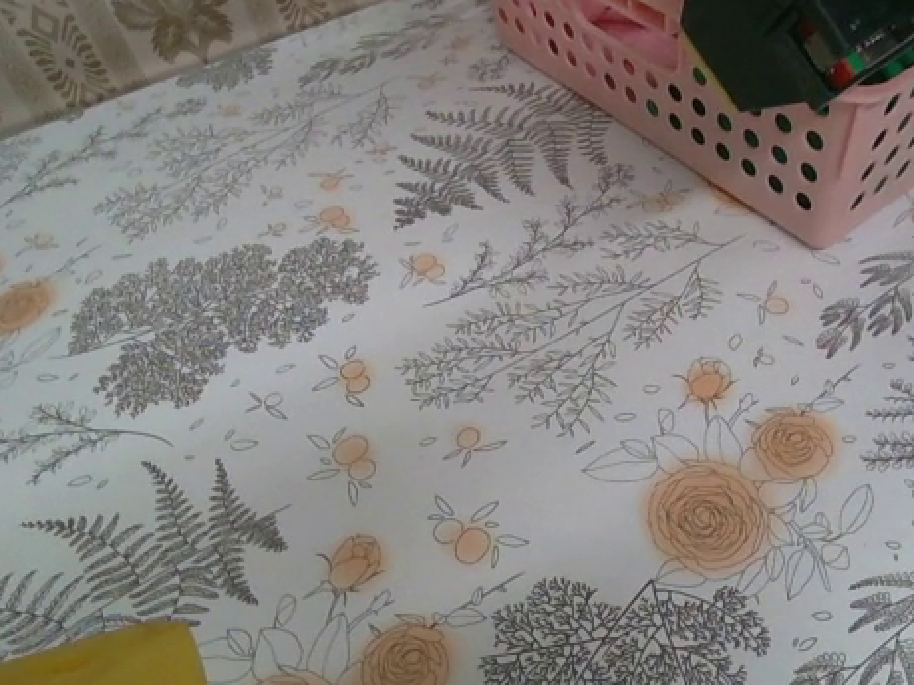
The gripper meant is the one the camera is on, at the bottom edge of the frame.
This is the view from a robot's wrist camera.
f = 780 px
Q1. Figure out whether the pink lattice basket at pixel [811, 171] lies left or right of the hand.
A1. Right

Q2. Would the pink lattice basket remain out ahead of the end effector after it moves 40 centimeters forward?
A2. No

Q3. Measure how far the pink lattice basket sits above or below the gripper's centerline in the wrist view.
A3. 1.1 centimeters up

